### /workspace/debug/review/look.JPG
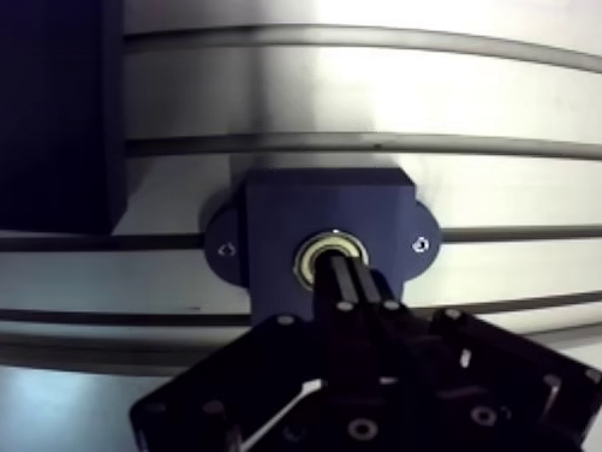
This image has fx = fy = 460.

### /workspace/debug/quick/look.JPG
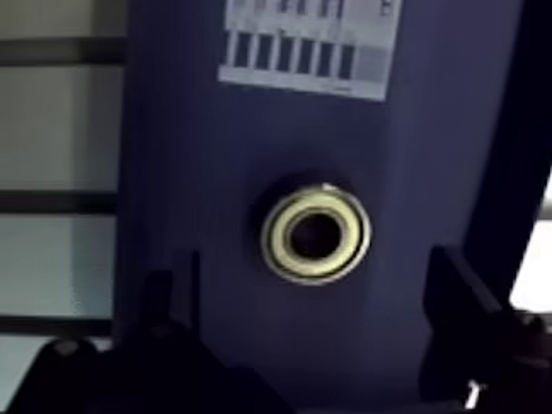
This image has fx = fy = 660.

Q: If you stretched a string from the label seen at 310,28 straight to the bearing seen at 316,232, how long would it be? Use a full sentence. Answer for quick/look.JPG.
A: The straight-line distance between the label seen at 310,28 and the bearing seen at 316,232 is 2.5 in.
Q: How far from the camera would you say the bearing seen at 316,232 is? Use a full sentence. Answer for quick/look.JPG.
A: From the lens, the bearing seen at 316,232 is about 8.1 in away.
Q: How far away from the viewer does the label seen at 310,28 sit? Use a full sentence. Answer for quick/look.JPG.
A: The label seen at 310,28 lies at roughly 7.2 in from the camera.
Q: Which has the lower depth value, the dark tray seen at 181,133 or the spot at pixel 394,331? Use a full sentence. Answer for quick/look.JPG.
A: Between the spot at pixel 394,331 and the dark tray seen at 181,133, the nearer to the camera turns out to be the dark tray seen at 181,133.
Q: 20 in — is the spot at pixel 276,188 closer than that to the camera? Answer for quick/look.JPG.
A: Yep
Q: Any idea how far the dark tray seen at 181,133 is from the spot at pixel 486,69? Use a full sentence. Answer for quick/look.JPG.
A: The Euclidean distance from the dark tray seen at 181,133 to the spot at pixel 486,69 measures 3.8 in.
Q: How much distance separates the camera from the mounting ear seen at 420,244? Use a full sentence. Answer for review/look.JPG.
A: Relative to the camera, the mounting ear seen at 420,244 sits at a depth of 9.0 in.
